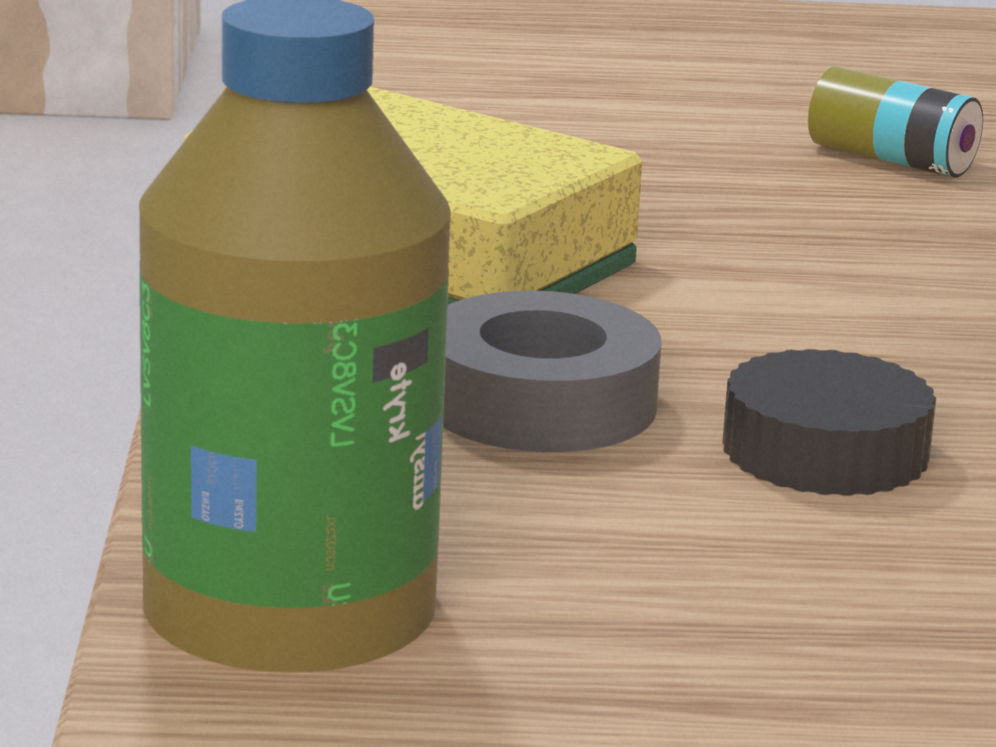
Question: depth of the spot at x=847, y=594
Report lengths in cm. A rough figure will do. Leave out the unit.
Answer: 61

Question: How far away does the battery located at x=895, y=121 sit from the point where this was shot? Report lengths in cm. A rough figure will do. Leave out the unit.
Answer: 87

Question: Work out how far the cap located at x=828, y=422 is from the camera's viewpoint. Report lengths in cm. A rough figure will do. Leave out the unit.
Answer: 65

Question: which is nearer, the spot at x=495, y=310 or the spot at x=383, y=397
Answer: spot at x=383, y=397

